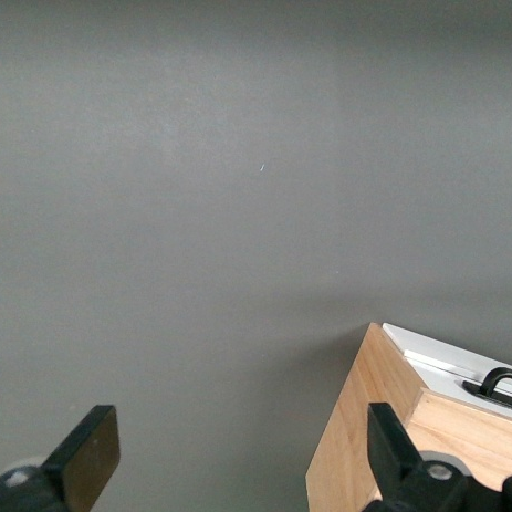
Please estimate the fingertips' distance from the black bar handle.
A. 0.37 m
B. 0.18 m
A
